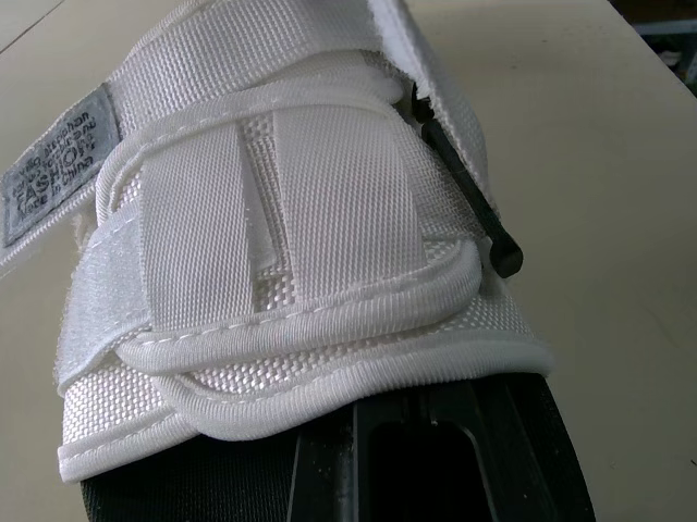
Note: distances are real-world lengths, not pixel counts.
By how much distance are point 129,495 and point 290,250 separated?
55 millimetres

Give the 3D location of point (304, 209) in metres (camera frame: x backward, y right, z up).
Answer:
(-0.063, -0.007, 0.008)

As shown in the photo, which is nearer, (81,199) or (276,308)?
(276,308)

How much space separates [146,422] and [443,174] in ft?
0.212

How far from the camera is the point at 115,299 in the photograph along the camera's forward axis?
0.070 metres

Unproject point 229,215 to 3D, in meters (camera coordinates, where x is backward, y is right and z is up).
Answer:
(-0.065, -0.019, 0.007)

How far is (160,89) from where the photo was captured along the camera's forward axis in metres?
0.077

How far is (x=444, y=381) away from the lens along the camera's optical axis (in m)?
0.059

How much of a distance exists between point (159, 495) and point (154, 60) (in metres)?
0.080

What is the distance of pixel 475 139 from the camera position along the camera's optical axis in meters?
0.079

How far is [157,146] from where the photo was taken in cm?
7.2

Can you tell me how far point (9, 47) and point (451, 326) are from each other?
1.072ft

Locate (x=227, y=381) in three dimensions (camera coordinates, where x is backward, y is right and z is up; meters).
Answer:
(-0.060, -0.018, -0.017)

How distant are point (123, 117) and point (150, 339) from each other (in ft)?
0.151

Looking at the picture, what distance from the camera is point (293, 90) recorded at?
69 mm

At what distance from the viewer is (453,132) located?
0.246 feet

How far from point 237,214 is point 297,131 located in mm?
17

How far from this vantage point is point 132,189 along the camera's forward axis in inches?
2.94

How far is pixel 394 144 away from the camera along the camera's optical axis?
0.068m

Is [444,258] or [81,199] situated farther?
[81,199]
